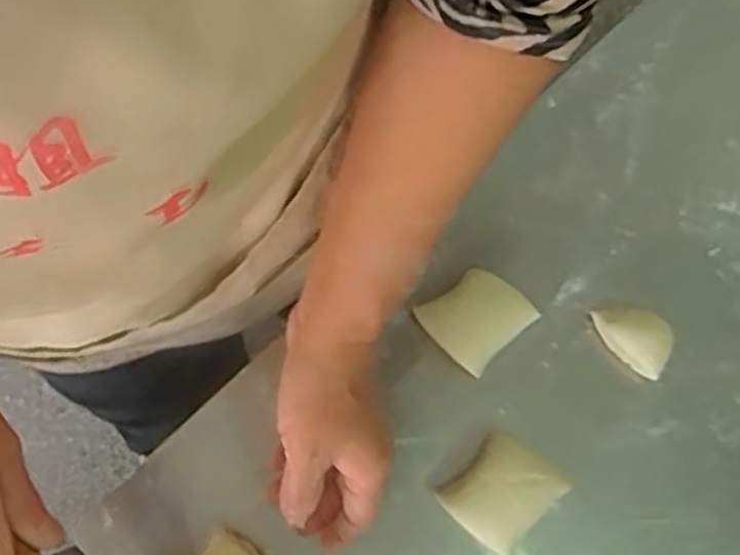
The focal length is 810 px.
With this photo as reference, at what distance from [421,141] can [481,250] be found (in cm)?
20.9

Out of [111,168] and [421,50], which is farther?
[421,50]

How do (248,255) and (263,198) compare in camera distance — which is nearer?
(263,198)

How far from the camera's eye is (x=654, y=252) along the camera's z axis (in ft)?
1.846

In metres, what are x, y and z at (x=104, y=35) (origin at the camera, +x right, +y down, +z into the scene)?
(-0.056, -0.051, 0.172)

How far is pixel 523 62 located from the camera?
35.1cm

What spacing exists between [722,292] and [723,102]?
14.2 centimetres

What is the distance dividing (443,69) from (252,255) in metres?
0.136

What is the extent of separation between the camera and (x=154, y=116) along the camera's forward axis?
20.3 cm

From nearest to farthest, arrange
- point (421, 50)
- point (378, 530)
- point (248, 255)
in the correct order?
point (421, 50) < point (248, 255) < point (378, 530)

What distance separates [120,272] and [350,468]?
0.180 metres

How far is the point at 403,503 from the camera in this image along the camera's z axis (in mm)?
532

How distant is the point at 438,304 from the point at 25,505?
0.268m

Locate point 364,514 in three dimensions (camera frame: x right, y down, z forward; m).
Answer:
(-0.003, 0.137, 0.460)

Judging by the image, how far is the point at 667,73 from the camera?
59.4cm

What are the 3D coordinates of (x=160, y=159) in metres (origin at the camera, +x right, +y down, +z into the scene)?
(-0.057, -0.032, 0.224)

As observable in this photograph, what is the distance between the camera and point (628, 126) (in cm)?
58.9

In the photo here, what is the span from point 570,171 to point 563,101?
54 millimetres

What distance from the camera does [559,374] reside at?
54.8cm

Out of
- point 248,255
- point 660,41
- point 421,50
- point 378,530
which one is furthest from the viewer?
point 660,41

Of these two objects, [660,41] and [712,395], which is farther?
[660,41]

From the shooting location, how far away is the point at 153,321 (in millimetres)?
392

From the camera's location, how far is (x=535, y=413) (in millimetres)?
541
